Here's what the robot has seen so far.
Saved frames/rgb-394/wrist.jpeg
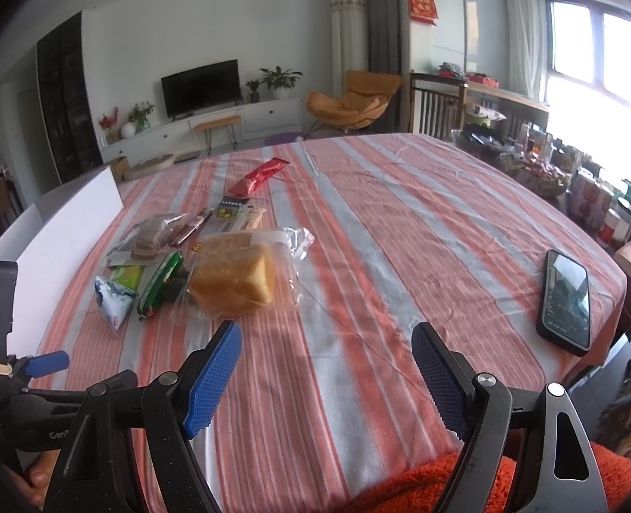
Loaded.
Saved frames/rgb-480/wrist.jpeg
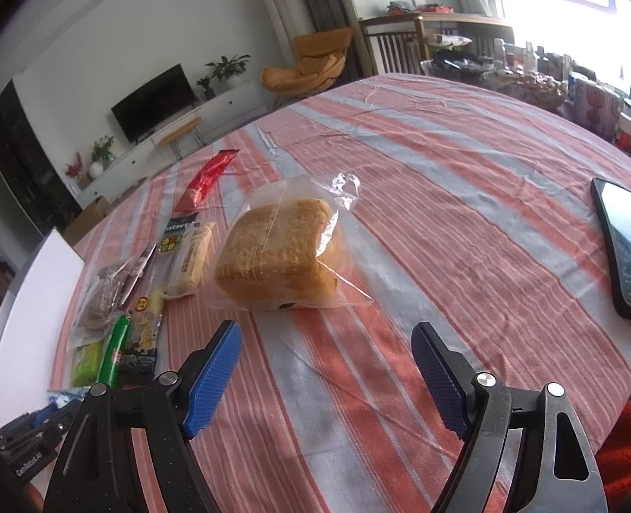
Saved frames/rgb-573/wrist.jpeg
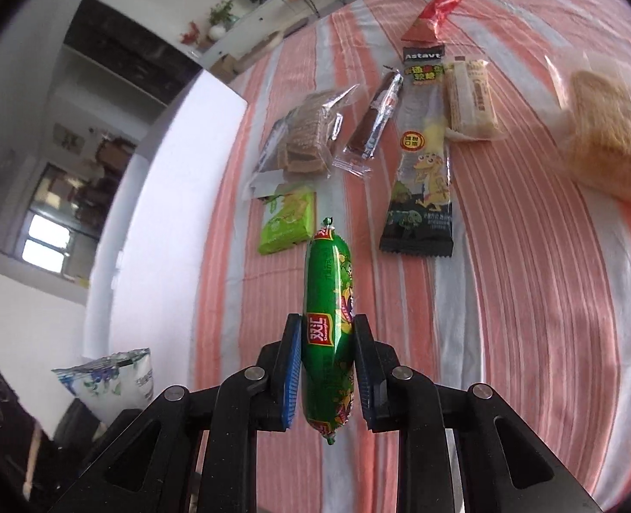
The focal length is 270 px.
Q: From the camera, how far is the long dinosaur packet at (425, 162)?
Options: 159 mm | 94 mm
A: 159 mm
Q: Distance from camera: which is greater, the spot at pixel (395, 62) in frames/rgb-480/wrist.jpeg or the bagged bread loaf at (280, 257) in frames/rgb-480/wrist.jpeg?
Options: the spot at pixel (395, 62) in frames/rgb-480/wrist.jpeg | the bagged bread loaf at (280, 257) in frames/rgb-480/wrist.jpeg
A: the spot at pixel (395, 62) in frames/rgb-480/wrist.jpeg
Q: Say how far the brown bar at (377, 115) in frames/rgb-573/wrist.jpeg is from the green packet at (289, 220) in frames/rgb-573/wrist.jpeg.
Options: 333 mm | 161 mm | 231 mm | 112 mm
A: 112 mm
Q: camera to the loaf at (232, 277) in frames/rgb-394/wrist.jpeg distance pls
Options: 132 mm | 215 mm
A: 215 mm
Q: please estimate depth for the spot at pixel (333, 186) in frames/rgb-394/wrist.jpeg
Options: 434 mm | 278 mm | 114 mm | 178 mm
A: 434 mm
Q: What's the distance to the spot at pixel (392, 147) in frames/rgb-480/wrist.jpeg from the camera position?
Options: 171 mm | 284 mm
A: 284 mm
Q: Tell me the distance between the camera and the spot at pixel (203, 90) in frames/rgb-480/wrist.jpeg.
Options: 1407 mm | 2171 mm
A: 2171 mm
